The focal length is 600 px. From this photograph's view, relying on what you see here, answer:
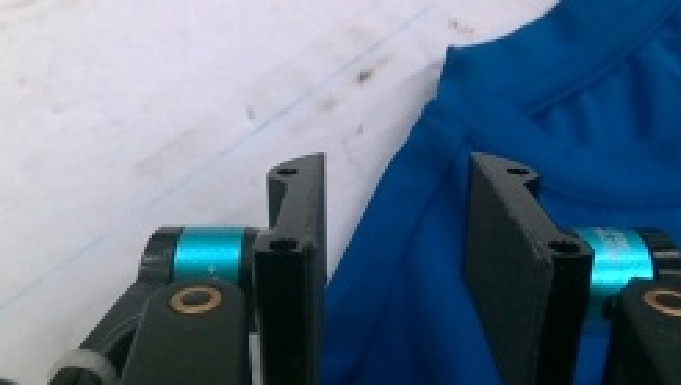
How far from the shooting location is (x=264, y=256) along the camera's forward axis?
73 millimetres

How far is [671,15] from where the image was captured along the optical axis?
165mm

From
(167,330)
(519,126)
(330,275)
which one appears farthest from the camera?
(519,126)

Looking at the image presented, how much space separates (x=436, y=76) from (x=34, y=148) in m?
0.09

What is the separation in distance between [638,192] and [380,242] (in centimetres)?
6.3

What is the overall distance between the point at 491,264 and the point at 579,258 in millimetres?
21

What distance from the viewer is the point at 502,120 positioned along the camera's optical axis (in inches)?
5.45

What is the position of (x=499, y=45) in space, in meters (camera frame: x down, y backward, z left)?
(-0.037, -0.153, -0.040)

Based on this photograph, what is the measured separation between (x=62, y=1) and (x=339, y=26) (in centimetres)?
6.8

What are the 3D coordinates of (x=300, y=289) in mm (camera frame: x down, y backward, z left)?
(12, -75, 5)

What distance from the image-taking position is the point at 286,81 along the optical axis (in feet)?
0.47

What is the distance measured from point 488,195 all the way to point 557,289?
24 millimetres

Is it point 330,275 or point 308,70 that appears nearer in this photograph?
point 330,275

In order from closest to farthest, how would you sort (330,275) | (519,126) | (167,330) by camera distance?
1. (167,330)
2. (330,275)
3. (519,126)

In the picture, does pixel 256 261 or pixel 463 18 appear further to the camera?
pixel 463 18

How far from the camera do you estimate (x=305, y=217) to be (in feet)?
0.27

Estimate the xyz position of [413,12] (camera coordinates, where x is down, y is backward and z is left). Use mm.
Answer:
(-48, -160, -19)

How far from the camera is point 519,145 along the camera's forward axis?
0.14 meters

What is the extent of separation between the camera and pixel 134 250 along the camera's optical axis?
0.12 m

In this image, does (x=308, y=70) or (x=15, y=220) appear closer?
(x=15, y=220)

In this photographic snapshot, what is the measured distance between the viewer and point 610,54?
0.511 feet

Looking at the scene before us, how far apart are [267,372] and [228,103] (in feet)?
0.25

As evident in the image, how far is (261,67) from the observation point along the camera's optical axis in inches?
5.73
